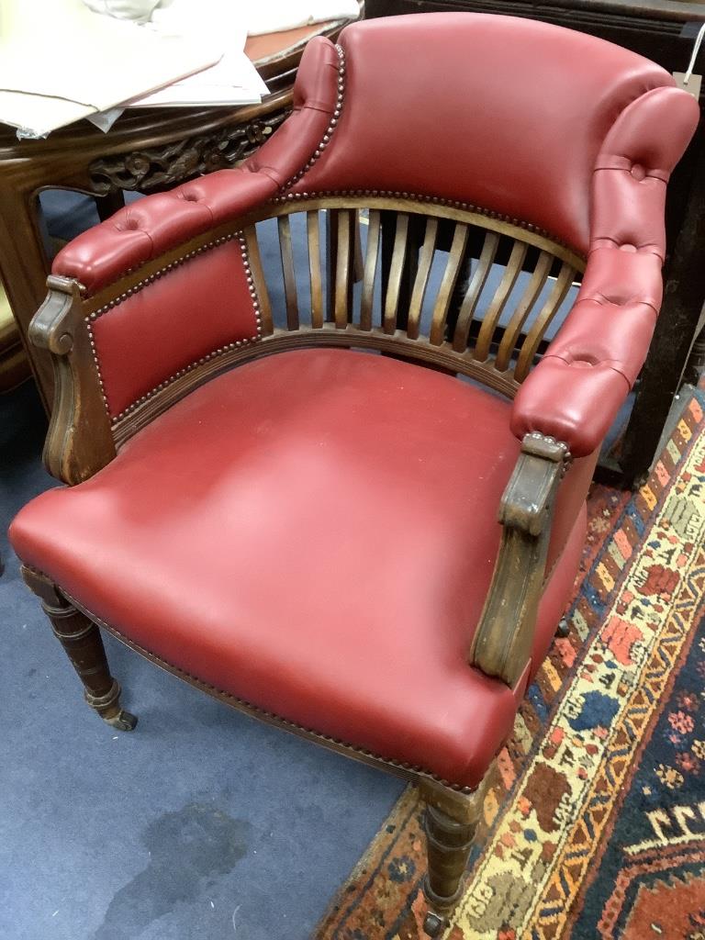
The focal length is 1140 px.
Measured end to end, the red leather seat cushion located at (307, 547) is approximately 556 millimetres.
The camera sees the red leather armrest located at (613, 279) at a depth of 1173 millimetres.
